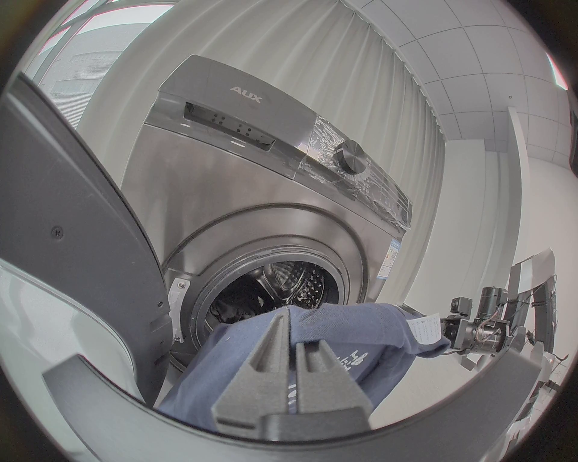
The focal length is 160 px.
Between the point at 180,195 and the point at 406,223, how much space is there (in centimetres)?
48.0

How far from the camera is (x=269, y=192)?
0.20 metres

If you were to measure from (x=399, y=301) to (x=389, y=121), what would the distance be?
228.3 centimetres

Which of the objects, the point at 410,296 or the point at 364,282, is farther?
the point at 410,296

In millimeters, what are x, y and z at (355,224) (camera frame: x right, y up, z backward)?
(126, 12, -278)

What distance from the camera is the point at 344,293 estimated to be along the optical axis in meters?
0.32

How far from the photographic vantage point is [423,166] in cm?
133.9

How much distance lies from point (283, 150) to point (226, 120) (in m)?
0.08

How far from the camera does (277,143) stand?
0.606 feet

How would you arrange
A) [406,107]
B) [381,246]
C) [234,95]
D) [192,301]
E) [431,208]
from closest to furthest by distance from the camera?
[234,95] → [192,301] → [381,246] → [406,107] → [431,208]

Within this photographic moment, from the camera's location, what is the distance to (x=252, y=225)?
0.21 metres

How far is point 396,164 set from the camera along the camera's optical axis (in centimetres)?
109.8

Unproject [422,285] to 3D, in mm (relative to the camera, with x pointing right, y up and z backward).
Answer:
(1937, -803, -1740)

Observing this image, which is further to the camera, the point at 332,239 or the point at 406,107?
the point at 406,107

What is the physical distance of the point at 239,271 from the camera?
0.21m

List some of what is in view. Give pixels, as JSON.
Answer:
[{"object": "shirt", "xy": [361, 341]}]

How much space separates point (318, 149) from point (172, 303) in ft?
1.01

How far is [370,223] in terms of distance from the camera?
294 millimetres
